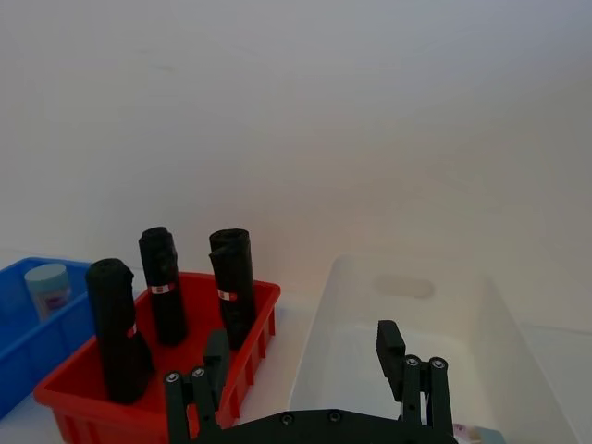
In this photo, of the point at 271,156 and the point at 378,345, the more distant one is the point at 271,156.
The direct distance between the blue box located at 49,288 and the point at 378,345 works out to 19.8 inches.
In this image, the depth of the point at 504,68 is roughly 16.7 inches.
